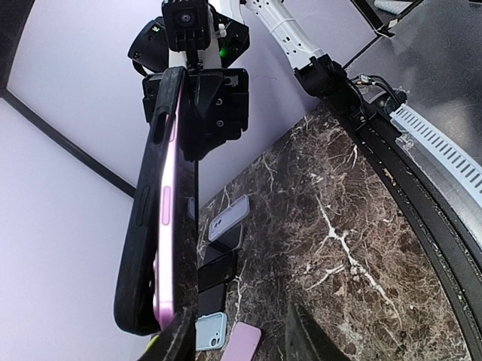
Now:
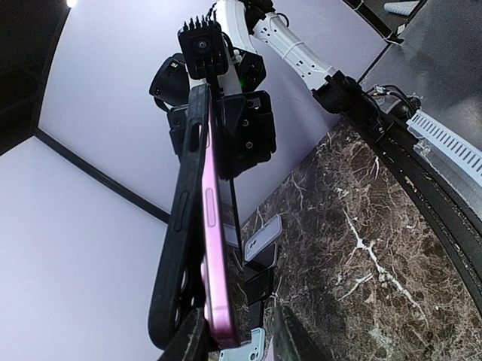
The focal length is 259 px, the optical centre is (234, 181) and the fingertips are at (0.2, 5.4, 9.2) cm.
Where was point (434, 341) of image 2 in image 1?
[407, 340]
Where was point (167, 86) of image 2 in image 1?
[147, 51]
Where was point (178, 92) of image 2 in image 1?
[157, 57]
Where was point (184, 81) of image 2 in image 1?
[164, 48]
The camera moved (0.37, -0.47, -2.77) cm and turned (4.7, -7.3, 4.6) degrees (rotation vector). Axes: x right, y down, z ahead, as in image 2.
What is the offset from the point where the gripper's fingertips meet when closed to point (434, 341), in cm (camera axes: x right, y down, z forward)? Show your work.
Match in image 1: (407, 340)
Lens distortion: too large to triangulate
Estimated depth ~ 18.5 cm
Right of the camera ~ 21.8 cm
Down from the camera ~ 17.5 cm
From the fingertips = (right, down, depth) - fingertips = (21.8, 17.5, 18.5) - (0.2, 5.4, 9.2) = (21.6, 12.1, 9.3) cm
Between the fingers? no
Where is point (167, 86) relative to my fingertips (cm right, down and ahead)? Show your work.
Match in image 1: (147, 51)
Lens distortion: too large to triangulate
Estimated depth ~ 28.8 cm
Right of the camera ~ -8.0 cm
Down from the camera ~ -11.3 cm
From the fingertips = (right, down, depth) - fingertips = (-8.0, -11.3, 28.8) - (0.2, 5.4, 9.2) = (-8.2, -16.7, 19.6) cm
Between the fingers? no
